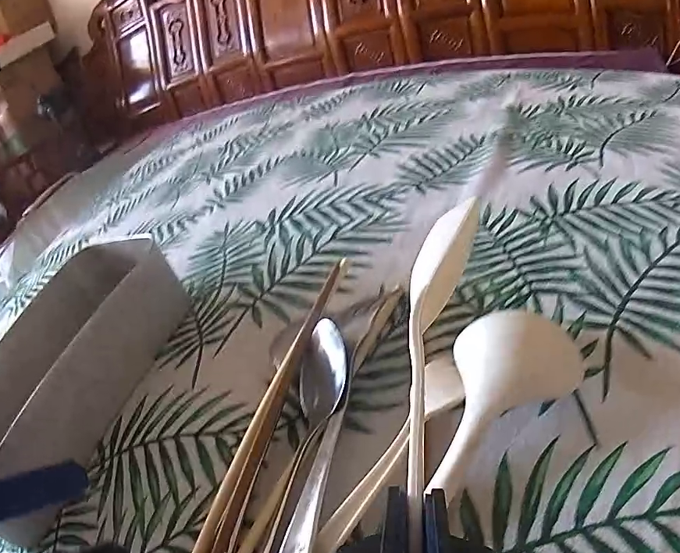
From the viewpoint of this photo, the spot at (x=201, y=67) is 153 centimeters away.
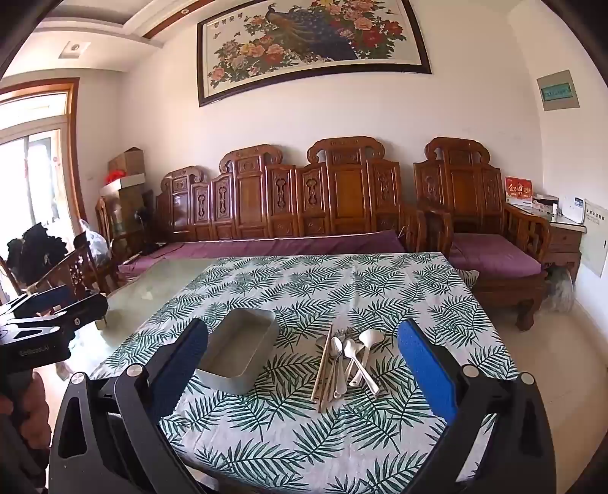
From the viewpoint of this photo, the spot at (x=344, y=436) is 27 centimeters away.
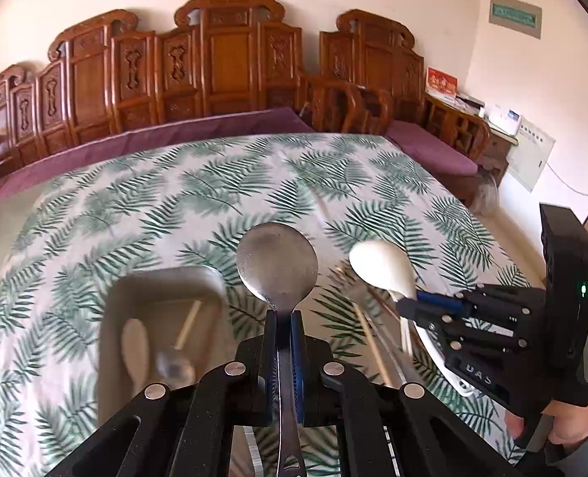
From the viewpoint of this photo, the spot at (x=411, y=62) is 118 centimeters away.
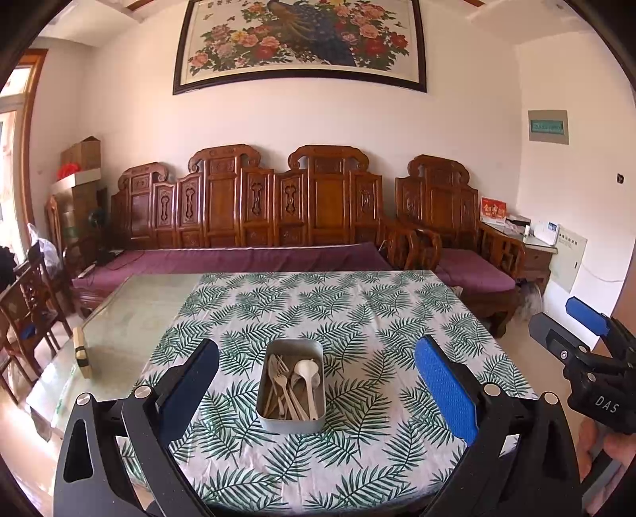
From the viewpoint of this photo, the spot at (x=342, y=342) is 60 centimeters away.
